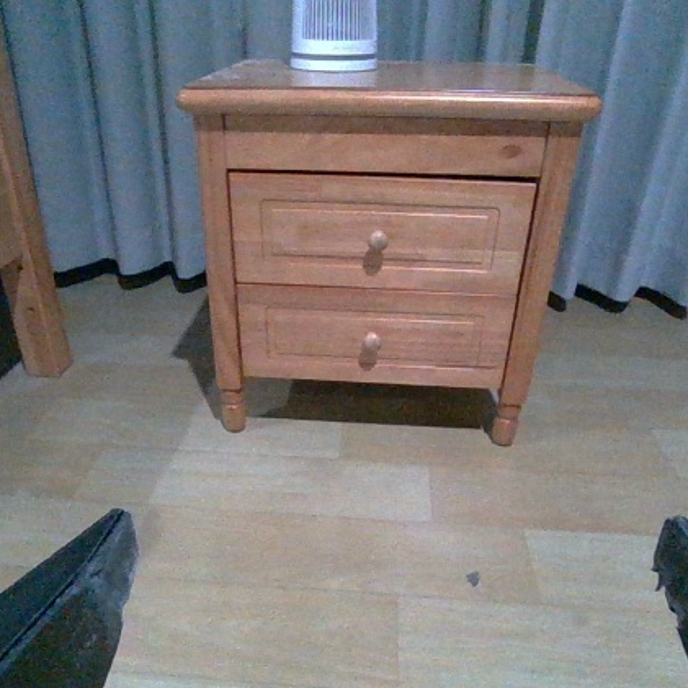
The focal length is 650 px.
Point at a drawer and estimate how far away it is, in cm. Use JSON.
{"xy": [329, 229], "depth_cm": 81.6}
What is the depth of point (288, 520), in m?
0.84
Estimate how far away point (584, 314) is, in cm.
140.2
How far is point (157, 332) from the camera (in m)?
1.31
